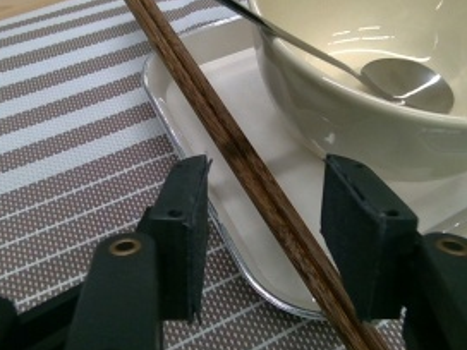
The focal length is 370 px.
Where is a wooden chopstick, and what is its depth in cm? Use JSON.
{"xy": [368, 349], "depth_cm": 10.2}
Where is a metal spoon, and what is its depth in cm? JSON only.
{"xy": [400, 81], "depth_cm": 17.6}
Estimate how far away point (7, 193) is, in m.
0.160
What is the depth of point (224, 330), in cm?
12.9
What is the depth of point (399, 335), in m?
0.112
